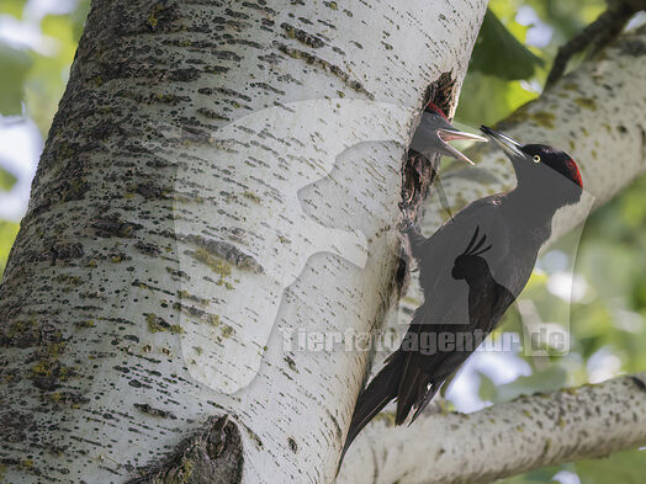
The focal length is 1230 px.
what depth is the adult woodpecker located at (470, 277) at
(Unit: meters) A rough figure will do. Leave out the unit.
Answer:
1.5
